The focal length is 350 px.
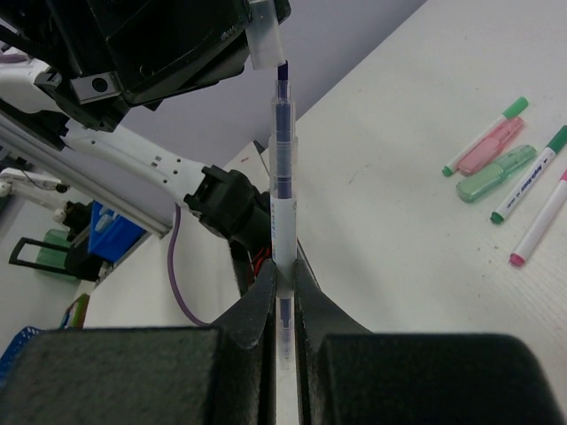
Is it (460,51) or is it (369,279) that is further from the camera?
(460,51)

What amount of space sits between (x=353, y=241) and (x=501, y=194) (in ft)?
0.590

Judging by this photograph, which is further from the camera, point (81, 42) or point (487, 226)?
point (487, 226)

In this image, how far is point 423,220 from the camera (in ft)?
1.348

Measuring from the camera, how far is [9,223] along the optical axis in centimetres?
252.5

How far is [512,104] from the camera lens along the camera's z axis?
1.338 ft

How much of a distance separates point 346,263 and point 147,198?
52.9cm

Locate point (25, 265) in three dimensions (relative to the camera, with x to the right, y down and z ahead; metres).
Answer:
(-1.330, 0.237, 1.725)

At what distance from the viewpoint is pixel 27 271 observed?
2.466 meters

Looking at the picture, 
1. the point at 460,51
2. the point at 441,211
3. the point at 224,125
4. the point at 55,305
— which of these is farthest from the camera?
the point at 55,305

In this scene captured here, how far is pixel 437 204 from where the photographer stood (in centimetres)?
41.0

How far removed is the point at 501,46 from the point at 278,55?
51.3 centimetres

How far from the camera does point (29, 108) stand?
0.413m

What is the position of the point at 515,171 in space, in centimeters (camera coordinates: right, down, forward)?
(23.9, -5.0, 36.6)

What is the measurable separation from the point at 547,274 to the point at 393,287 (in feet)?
0.469

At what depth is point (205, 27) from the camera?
4.17 inches

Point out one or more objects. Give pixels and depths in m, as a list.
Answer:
- table (416,257): 0.391 m
- pen (282,177): 0.119 m

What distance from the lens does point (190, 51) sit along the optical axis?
116 mm
